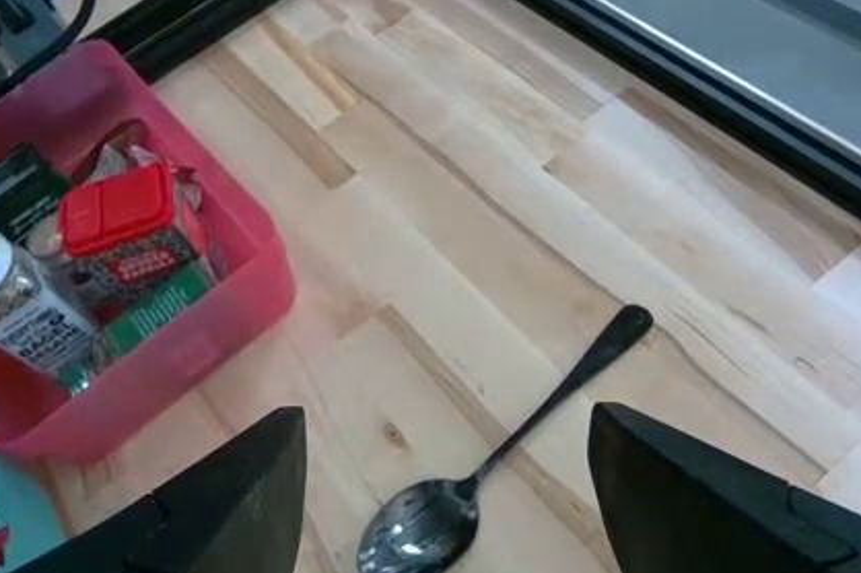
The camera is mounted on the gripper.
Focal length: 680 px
the red packet at pixel column 118, row 217 L/R of the fingertips: left
L/R of the jar at pixel column 5, row 289 w.r.t. gripper: left
fingertip approach distance the metal spoon at pixel column 423, row 532 (millimeters): 175
gripper line to the metal spoon at pixel column 423, row 532, vertical (wrist cam) (millimeters; use signs: + is down): 151
